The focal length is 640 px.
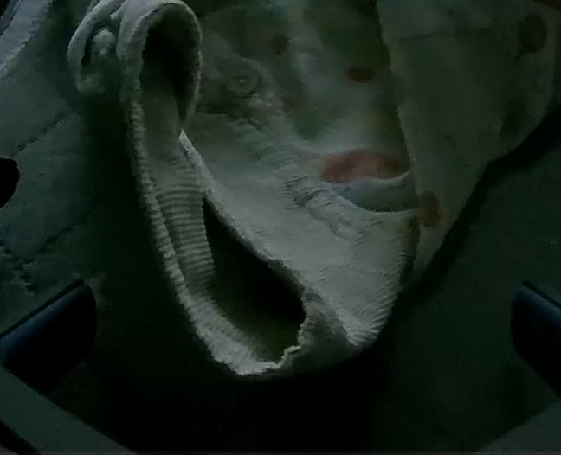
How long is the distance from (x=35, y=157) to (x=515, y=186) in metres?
0.178

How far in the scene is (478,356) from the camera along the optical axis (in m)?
0.169

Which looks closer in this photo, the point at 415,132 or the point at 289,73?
the point at 415,132

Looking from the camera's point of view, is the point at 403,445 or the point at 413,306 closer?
the point at 403,445

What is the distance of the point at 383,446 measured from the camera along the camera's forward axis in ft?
0.522

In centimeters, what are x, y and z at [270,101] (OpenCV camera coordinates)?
(-0.4, -4.4, 22.3)

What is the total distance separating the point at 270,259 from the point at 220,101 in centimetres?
10.1

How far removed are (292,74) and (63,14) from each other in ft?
0.470

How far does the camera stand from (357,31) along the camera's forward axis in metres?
0.236

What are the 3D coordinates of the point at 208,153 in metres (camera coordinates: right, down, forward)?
(-0.023, -0.024, 0.205)

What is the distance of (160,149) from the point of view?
13.2 centimetres

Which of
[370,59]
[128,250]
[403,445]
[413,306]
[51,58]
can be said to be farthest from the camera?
[51,58]

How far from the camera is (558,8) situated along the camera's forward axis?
0.617 ft

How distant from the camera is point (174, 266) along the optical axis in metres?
0.123

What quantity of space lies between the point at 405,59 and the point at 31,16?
0.744 feet

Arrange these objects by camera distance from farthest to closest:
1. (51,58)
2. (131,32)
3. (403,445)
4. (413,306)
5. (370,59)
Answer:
(51,58) → (370,59) → (413,306) → (403,445) → (131,32)

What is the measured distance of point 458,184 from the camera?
0.180m

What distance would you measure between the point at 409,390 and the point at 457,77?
0.089m

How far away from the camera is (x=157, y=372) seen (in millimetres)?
181

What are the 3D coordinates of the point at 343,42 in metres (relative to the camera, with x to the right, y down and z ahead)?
(0.024, -0.069, 0.234)

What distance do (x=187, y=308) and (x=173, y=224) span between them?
17 millimetres

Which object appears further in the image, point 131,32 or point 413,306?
point 413,306

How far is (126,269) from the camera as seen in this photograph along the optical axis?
0.669 feet
